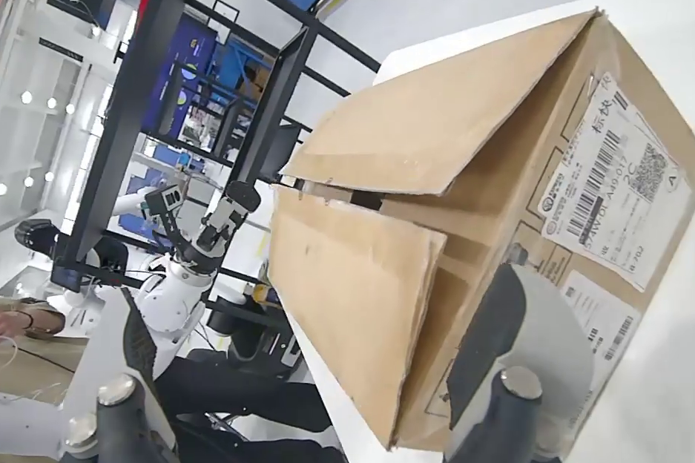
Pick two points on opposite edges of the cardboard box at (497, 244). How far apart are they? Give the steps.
Actual span ~ 26.5 cm
Endpoints: (327, 365), (680, 116)
Span in the image = sqrt((680 - 327)**2 + (365 - 116)**2) = 432 px
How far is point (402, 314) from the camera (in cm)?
18.2
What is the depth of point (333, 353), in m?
0.242
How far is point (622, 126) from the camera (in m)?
0.177
